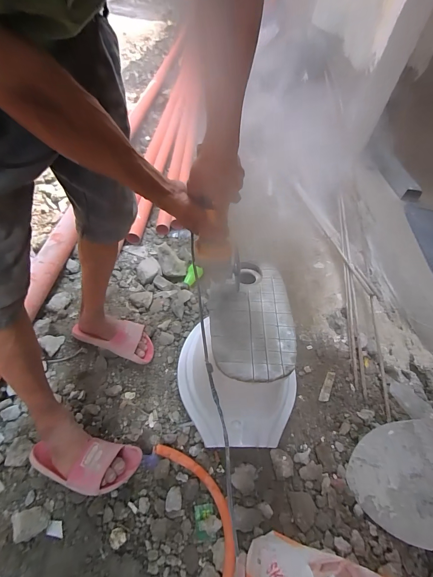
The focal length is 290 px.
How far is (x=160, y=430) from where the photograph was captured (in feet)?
2.456

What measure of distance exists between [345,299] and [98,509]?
0.940m

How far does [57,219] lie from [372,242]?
3.903ft

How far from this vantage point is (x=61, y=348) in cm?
85.4

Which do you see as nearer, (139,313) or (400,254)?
(139,313)

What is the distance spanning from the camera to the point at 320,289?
1.117m

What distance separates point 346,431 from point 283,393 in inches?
7.94

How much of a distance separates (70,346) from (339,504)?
805 millimetres

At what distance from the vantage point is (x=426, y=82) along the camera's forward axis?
4.106 ft

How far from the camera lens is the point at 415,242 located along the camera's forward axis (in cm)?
111.0

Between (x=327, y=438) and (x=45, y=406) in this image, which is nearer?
(x=45, y=406)

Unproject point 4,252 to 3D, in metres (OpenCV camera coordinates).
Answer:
(-0.310, -0.053, 0.426)

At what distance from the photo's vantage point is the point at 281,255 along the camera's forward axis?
51.88 inches

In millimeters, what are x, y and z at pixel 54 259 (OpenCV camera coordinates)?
(-548, -98, 989)

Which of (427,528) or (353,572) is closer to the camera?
(353,572)

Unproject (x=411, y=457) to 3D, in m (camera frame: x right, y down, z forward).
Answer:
(0.432, 0.375, 0.645)

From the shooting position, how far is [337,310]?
1069 mm

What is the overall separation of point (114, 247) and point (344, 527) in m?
0.818

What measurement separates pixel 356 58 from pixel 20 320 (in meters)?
1.780

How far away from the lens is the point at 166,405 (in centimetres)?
79.3

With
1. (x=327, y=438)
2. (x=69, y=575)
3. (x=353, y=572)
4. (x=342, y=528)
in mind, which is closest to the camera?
(x=353, y=572)

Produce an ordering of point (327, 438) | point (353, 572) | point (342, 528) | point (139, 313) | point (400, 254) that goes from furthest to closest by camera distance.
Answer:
point (400, 254)
point (139, 313)
point (327, 438)
point (342, 528)
point (353, 572)

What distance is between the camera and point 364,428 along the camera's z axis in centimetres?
80.3
